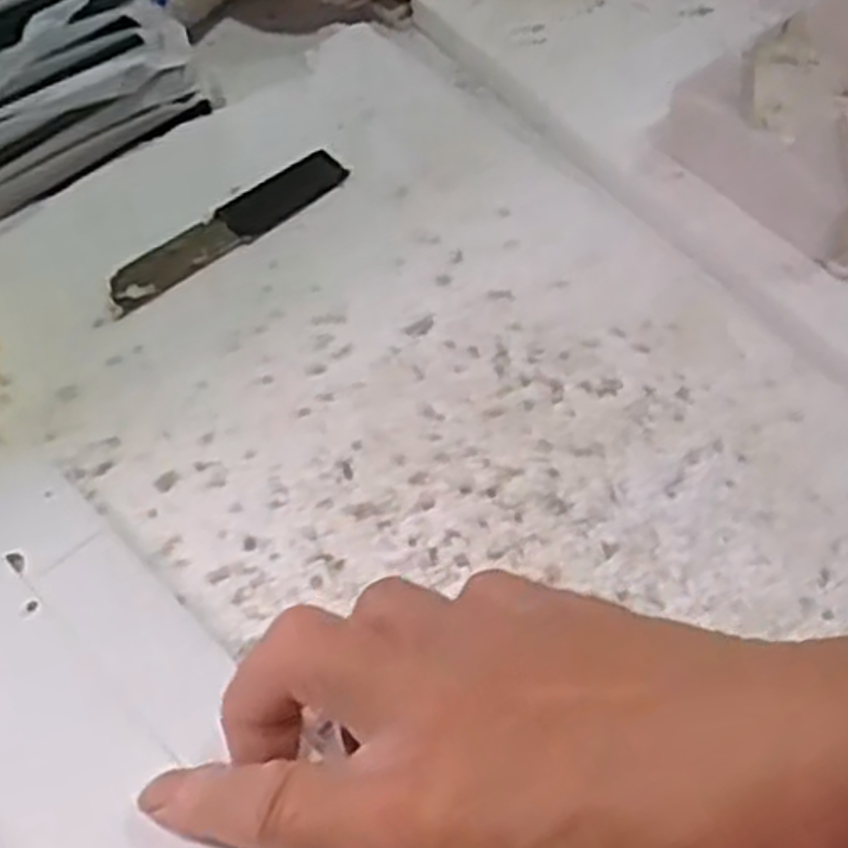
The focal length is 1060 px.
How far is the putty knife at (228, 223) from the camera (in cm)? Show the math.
Opposite edges: (110, 304), (341, 162)
True size across the line of sight ≈ 10.4 cm
Size in pixels = √((341 − 110)² + (304 − 162)²) = 271 px
Distance from the camera = focal length × true size / size in pixels = 1060 × 10.4 / 271 = 40.7 cm
